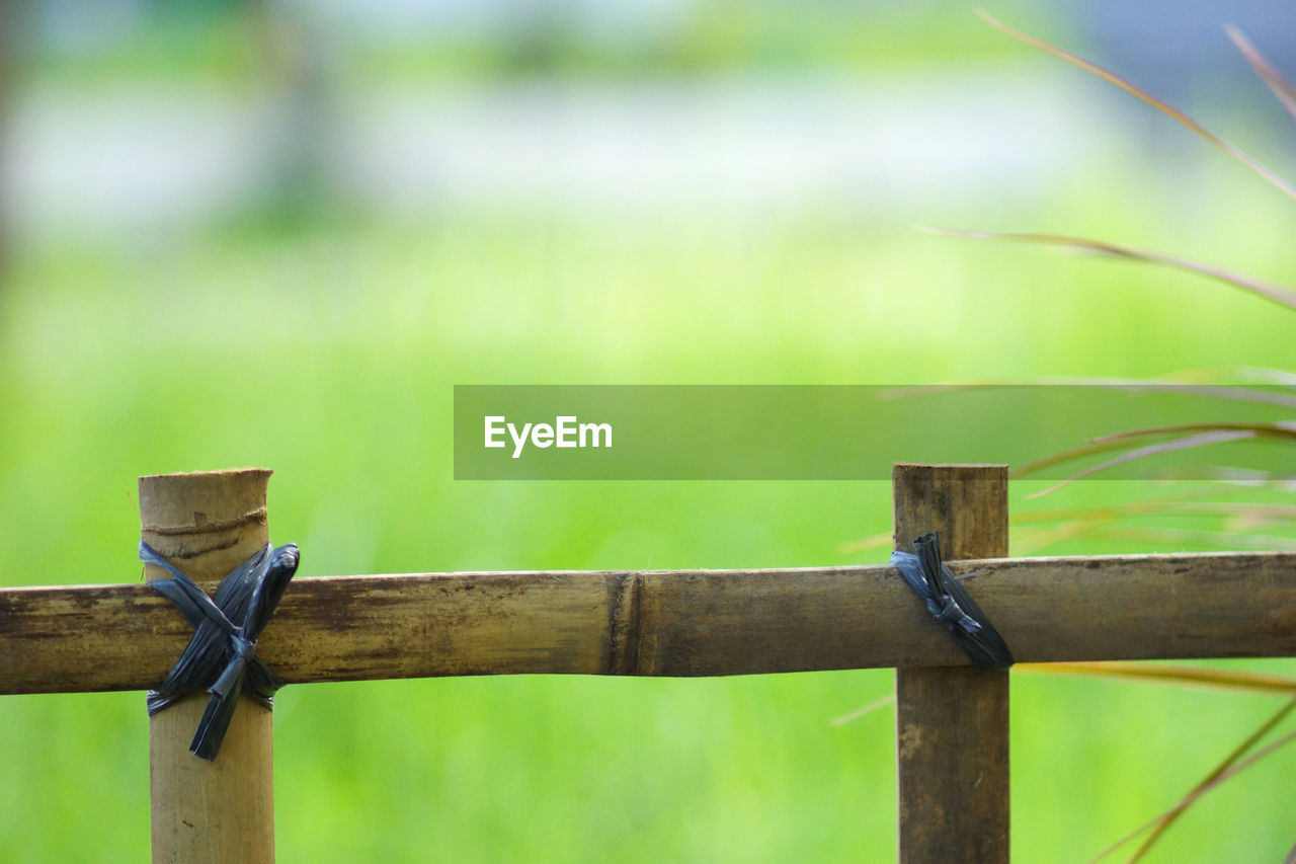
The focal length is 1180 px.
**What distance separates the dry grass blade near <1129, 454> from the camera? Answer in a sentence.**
The dry grass blade near <1129, 454> appears at a camera distance of 20.2 inches.

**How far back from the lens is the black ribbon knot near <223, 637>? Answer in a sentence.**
From where the picture was taken, the black ribbon knot near <223, 637> is about 17.6 inches away.

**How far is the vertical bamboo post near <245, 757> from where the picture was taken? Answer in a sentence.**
The depth of the vertical bamboo post near <245, 757> is 18.2 inches.

